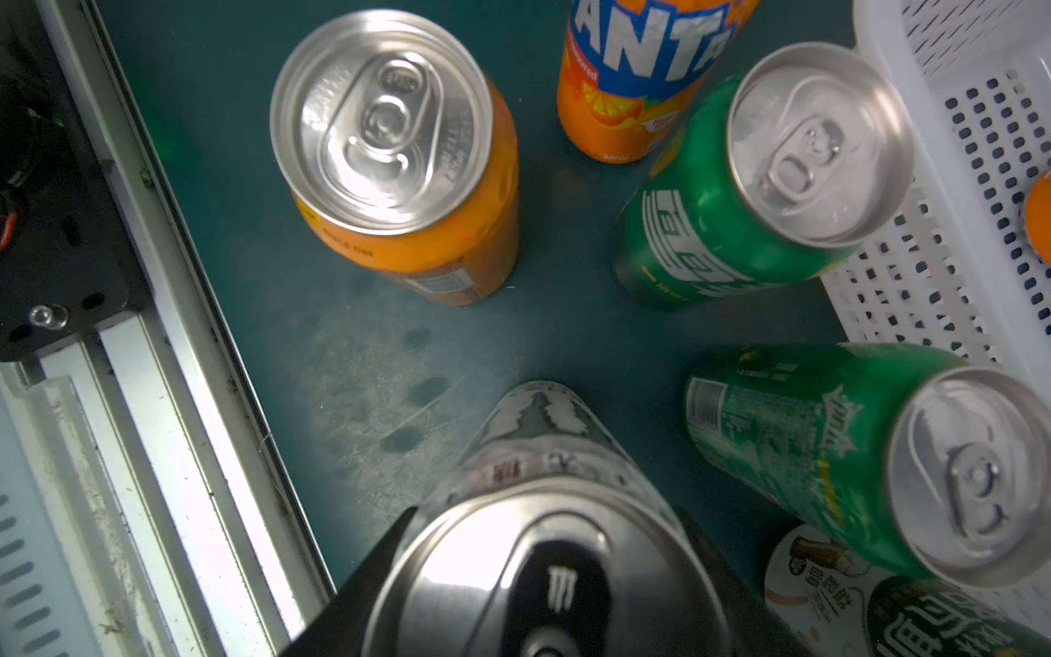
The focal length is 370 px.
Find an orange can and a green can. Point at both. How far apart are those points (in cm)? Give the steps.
Orange can: at (392, 126), depth ≈ 9.5 cm
Green can: at (895, 441), depth ≈ 9.8 cm
Gap across the image ≈ 15.3 cm
Depth gap = 9.8 - 9.5 = 0.3 cm
Straight-line distance = √(gap across the image² + depth gap²) = √(15.3² + 0.3²) = 15.3 cm
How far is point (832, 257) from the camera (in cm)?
10.7
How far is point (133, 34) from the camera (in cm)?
20.7
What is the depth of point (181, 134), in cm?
20.5
